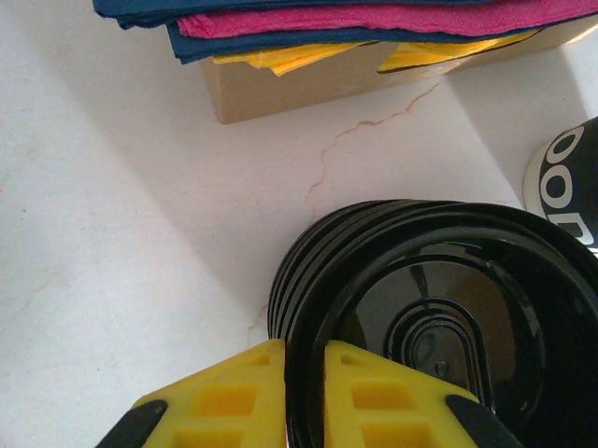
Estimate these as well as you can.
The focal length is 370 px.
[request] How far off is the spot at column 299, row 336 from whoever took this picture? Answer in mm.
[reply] 86 mm.
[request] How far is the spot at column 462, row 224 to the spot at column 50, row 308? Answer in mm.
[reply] 154 mm.
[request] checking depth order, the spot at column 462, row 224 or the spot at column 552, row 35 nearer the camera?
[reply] The spot at column 462, row 224.
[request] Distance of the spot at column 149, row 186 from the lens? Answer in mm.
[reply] 155 mm.
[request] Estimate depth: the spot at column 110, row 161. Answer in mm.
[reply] 153 mm.
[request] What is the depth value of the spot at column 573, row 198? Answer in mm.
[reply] 159 mm.
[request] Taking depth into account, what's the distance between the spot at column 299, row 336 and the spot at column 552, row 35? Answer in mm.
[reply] 187 mm.
